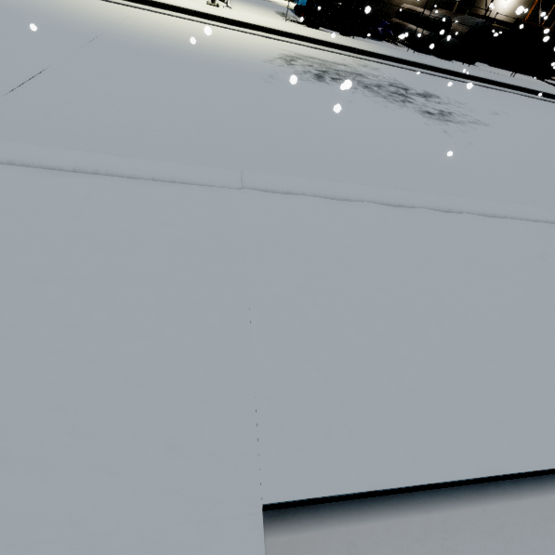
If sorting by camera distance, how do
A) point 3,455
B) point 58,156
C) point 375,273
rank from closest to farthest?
point 3,455 < point 375,273 < point 58,156

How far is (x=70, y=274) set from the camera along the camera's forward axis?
6.10ft

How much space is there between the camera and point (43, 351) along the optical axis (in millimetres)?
1517

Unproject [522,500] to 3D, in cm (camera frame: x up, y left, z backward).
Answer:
(-142, -156, -189)

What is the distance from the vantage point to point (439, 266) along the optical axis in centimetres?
265

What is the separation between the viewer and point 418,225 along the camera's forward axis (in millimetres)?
3091

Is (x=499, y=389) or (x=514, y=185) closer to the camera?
(x=499, y=389)

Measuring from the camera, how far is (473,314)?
7.54 feet

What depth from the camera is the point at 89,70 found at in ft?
16.8

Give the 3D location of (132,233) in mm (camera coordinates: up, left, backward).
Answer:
(324, 1075, -2212)

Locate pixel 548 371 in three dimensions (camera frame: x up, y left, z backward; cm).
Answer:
(-65, -189, -206)

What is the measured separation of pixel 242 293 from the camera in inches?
79.3

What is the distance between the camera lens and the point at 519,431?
170cm

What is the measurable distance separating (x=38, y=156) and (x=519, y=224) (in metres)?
5.08

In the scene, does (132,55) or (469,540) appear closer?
(469,540)

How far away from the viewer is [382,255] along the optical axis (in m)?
2.62

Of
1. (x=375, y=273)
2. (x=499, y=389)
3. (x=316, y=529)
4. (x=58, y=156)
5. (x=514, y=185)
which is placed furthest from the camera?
(x=514, y=185)

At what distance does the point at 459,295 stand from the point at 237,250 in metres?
1.84

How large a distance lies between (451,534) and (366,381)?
98 cm

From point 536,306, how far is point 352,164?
3.02m

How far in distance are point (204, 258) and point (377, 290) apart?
133 cm

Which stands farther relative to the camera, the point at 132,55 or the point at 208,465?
the point at 132,55

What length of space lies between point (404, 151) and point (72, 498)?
20.0 ft
